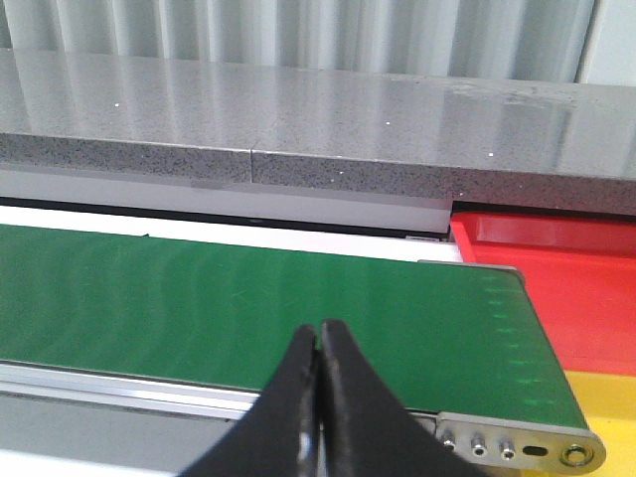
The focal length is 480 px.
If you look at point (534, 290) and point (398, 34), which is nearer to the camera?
point (534, 290)

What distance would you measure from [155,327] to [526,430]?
0.680 ft

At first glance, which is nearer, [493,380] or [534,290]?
[493,380]

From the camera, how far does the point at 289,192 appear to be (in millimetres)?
547

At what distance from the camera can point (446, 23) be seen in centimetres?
93.2

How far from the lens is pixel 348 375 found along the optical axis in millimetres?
88

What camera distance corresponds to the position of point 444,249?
53.1cm

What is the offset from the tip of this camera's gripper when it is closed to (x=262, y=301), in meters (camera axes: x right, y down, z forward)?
(-0.039, 0.016, 0.200)

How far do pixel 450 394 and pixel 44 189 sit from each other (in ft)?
1.783

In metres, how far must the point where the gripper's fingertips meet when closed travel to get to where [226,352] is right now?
0.170

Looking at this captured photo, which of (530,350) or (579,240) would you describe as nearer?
(530,350)

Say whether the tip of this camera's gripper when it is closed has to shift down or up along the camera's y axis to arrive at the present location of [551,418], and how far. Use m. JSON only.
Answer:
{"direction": "down", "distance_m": 0.061}

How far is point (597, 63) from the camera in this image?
91.7 centimetres

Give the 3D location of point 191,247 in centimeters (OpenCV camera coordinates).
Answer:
(-10.0, 1.5, 37.6)

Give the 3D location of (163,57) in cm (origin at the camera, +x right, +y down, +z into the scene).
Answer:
(-32.3, -35.1, 100.5)

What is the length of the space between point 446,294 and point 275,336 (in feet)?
0.401

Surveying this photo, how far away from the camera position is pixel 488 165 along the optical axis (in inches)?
19.66

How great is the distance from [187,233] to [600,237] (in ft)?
1.443

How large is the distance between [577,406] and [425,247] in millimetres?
296

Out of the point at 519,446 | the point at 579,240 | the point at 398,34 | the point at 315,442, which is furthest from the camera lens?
the point at 398,34

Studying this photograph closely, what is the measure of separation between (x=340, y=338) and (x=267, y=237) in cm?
44.4

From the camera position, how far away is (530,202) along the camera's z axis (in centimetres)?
49.7

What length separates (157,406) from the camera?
255 mm

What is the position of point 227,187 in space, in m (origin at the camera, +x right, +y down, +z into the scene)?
(-0.107, -0.047, 0.555)

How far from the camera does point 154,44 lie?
1009mm

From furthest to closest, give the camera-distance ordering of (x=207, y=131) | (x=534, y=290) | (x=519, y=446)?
(x=207, y=131) → (x=534, y=290) → (x=519, y=446)

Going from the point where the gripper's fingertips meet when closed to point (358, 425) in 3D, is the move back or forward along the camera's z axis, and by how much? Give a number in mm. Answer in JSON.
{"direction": "back", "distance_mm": 45}
